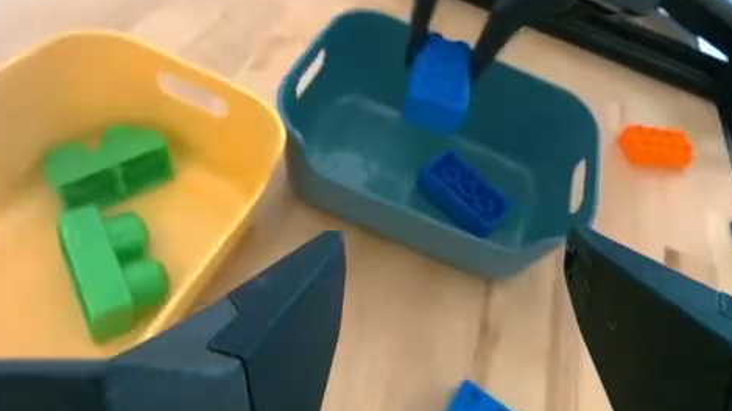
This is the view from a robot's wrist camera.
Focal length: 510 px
Question: If pixel size alone were used to judge real size, would that method underestimate or overestimate the orange studded block at column 656, row 147 relative to the green block at column 119, row 277? Return JSON.
Answer: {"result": "underestimate"}

Question: Camera's view: is leftward or rightward the way to push the orange studded block at column 656, row 147 so it ends up touching the green block at column 119, row 277? Return JSON.
Answer: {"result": "leftward"}

Question: Suppose the image is rotated so its left edge becomes the top edge. Would the green block at column 119, row 277 be above or below the orange studded block at column 656, row 147? Return JSON.
Answer: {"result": "above"}

Question: When painting this scene from back to front, would the green block at column 119, row 277 be painted after the orange studded block at column 656, row 147? Return JSON.
Answer: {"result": "yes"}

